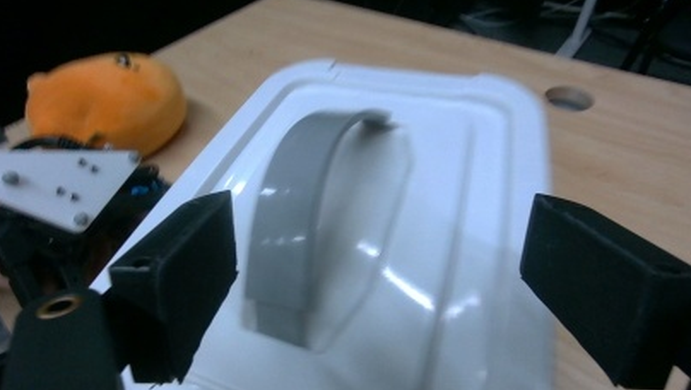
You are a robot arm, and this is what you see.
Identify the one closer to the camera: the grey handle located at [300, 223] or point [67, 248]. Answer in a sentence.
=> The grey handle located at [300, 223] is the nearer one.
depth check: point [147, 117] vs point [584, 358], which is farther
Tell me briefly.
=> Point [147, 117], I'd say.
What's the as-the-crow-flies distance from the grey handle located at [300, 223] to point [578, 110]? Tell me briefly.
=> Approximately 0.41 m.
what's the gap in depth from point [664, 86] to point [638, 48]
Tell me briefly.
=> Around 0.51 m, I think.
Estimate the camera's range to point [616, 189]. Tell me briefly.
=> Maybe 0.33 m.
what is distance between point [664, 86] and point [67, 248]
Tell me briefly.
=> About 0.58 m.
